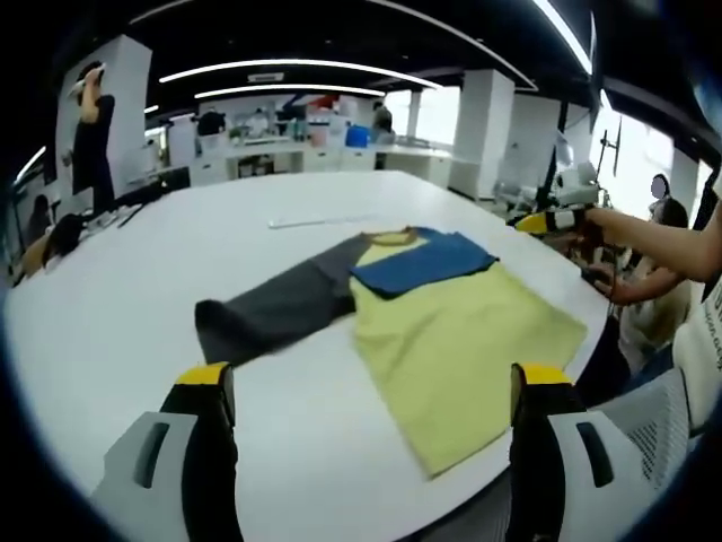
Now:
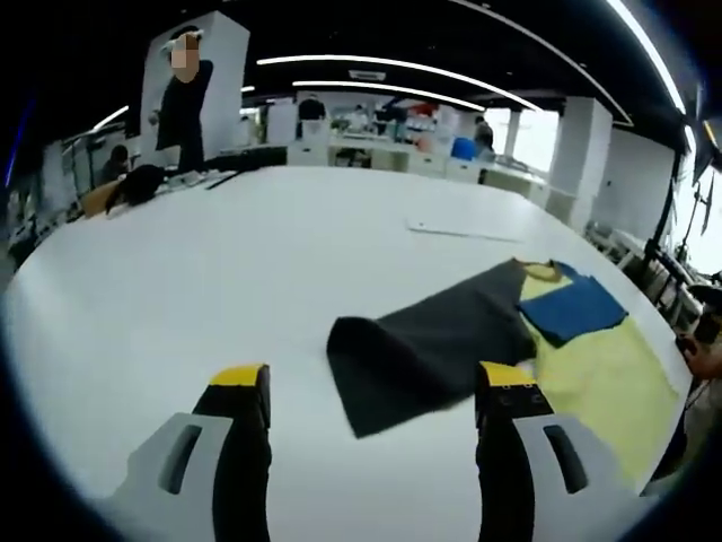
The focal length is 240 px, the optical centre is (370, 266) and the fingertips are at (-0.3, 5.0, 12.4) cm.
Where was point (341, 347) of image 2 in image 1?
[203, 324]
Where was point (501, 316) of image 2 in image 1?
[326, 281]
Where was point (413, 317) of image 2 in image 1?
[253, 294]
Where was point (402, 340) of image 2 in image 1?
[238, 311]
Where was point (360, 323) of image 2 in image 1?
[208, 303]
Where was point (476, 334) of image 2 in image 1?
[304, 299]
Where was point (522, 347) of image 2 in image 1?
[341, 303]
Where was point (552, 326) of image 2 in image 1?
[385, 283]
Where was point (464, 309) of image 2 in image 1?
[298, 282]
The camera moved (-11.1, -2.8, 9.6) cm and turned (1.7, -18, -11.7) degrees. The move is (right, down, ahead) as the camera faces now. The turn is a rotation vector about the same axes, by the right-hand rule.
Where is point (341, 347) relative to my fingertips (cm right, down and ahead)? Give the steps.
Same point in image 1: (203, 324)
Lens distortion: too large to triangulate
Estimated depth ≈ 20.5 cm
Right of the camera ≈ -2.6 cm
Down from the camera ≈ 7.2 cm
From the fingertips = (right, down, depth) - fingertips = (-2.6, 7.2, 20.5) - (-0.3, 5.0, 12.4) = (-2.3, 2.2, 8.1) cm
Between the fingers? no
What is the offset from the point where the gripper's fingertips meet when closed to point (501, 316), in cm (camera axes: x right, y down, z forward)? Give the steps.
Same point in image 1: (326, 281)
Lens distortion: too large to triangulate
Estimated depth ≈ 25.2 cm
Right of the camera ≈ 15.6 cm
Down from the camera ≈ 6.0 cm
From the fingertips = (right, down, depth) - fingertips = (15.6, 6.0, 25.2) - (-0.3, 5.0, 12.4) = (15.9, 1.0, 12.8) cm
Between the fingers? no
